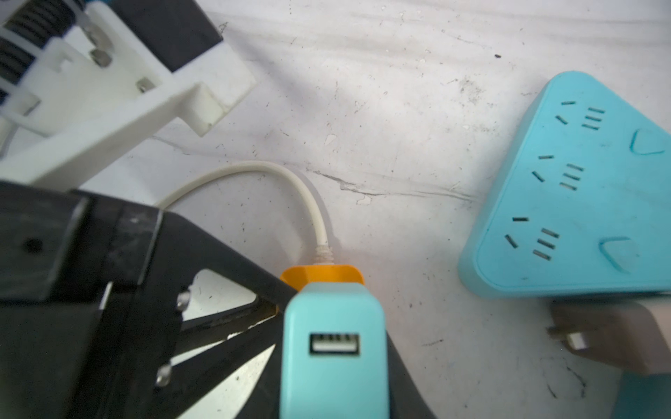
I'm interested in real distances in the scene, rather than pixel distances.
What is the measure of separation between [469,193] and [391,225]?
0.061 m

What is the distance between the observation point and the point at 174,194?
183 mm

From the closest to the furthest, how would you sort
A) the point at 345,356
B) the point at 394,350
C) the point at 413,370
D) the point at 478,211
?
1. the point at 345,356
2. the point at 394,350
3. the point at 413,370
4. the point at 478,211

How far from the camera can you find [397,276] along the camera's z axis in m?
0.157

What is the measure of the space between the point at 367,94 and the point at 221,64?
13.3cm

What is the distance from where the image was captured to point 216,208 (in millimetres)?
180

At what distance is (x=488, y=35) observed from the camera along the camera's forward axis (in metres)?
0.210

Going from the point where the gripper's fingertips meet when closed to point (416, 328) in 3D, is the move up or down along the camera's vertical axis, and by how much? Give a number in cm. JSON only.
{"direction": "down", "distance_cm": 2.3}

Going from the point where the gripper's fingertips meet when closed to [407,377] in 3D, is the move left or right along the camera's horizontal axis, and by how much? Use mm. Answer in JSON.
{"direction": "right", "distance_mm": 22}

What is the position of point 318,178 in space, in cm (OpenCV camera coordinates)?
(-1.0, -1.8, 18.1)

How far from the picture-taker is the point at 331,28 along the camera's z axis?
0.225m

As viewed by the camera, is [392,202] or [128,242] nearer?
[128,242]

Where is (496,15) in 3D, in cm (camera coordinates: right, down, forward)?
(15.1, -16.0, 21.5)

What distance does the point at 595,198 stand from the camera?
126 mm

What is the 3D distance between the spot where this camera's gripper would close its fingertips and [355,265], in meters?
0.069

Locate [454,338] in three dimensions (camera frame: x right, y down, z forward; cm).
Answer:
(7.5, 7.8, 14.4)

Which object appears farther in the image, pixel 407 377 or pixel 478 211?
pixel 478 211

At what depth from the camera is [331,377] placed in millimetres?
55

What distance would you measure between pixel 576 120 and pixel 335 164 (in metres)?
0.154

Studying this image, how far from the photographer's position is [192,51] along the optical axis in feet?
0.292

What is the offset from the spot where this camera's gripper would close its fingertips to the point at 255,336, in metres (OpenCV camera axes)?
(-0.033, 0.005, 0.009)

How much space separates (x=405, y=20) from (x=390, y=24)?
15 mm

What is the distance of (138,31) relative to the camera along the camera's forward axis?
7.9 cm

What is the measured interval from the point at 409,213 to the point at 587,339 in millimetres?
105

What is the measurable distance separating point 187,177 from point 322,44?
163 millimetres

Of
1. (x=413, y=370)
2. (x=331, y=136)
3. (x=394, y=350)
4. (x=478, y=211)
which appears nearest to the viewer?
(x=394, y=350)

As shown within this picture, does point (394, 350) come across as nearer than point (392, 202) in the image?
Yes
